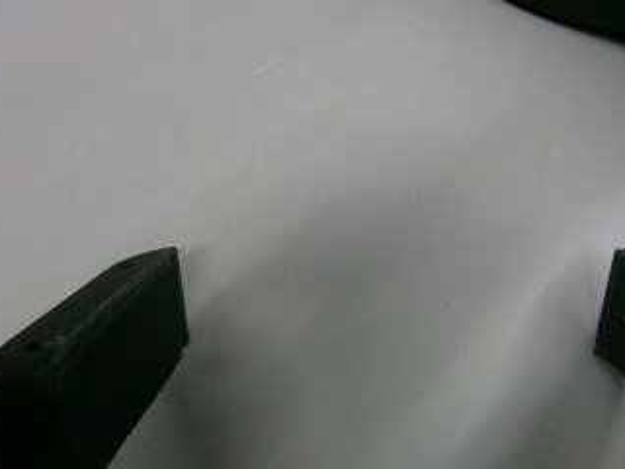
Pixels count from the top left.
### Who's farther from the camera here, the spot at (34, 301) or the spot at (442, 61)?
The spot at (442, 61).

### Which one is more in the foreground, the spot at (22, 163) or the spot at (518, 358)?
The spot at (518, 358).

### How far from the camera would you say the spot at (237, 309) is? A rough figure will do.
11 centimetres.

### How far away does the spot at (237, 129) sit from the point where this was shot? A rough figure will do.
13 centimetres.

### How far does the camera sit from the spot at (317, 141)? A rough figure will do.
13 centimetres.

